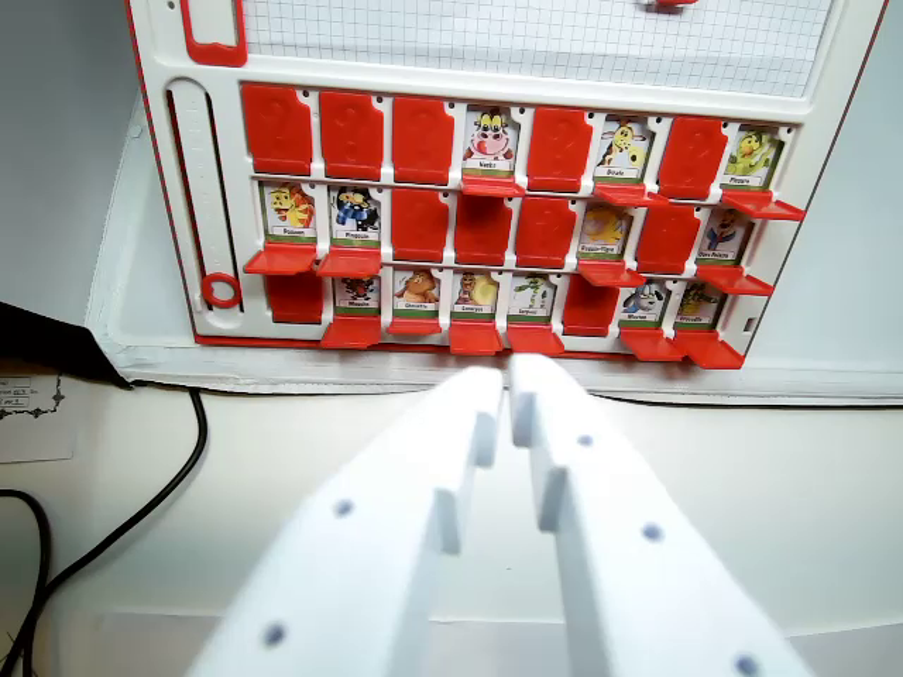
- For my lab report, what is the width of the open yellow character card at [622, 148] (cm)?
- 2.5 cm
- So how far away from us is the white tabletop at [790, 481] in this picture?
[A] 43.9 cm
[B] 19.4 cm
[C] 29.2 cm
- C
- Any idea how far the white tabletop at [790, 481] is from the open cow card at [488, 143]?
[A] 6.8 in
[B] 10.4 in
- B
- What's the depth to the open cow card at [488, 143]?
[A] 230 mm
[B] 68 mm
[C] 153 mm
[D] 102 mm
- A
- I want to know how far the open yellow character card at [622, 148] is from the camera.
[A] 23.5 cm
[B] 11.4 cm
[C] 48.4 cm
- A
